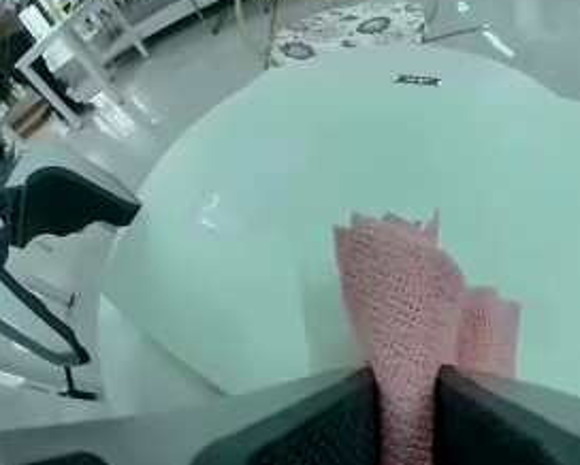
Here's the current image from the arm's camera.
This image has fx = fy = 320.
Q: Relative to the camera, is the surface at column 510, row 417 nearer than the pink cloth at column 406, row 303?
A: Yes
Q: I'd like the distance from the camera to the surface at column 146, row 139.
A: Roughly 79.6 in
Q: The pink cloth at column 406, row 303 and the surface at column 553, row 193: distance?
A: Roughly 4.3 in
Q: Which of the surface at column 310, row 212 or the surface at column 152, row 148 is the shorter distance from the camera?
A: The surface at column 310, row 212
